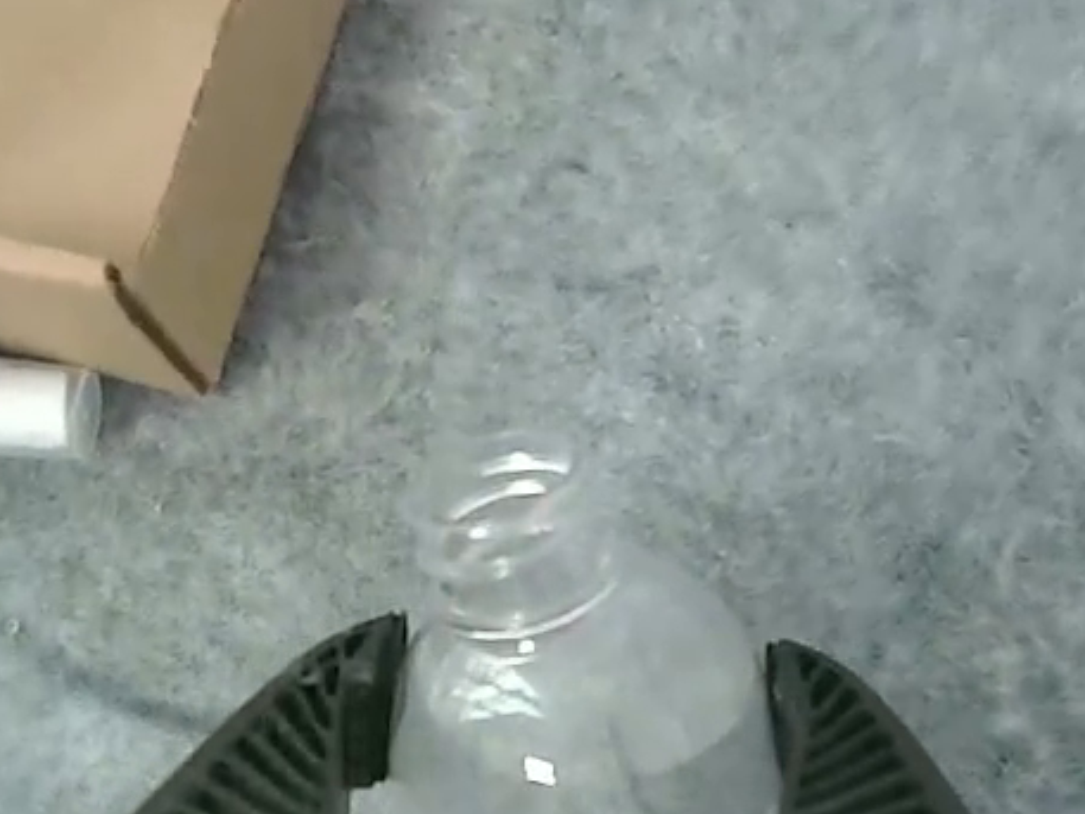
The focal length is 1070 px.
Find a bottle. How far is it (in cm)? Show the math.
Location: (582, 758)
Edges: (395, 743), (770, 743)
Span in pixels = 770 - 395 = 375 px
Physical span ~ 4.5 cm
Depth = focal length * physical span / span in pixels = 1070 * 4.5 / 375 = 12.8 cm
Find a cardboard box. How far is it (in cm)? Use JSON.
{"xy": [129, 65], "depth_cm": 22.1}
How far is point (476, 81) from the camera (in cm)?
22.1
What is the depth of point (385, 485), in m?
0.203
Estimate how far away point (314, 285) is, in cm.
21.1
